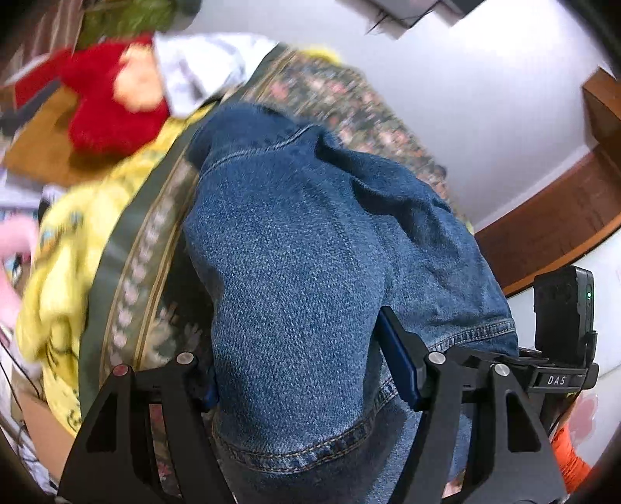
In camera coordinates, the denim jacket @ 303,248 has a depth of 10.0 centimetres.
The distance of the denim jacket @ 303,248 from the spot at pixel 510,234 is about 245.5 centimetres.
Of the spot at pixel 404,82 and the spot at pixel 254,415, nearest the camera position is the spot at pixel 254,415.
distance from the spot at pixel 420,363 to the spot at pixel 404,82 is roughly 160.0 centimetres
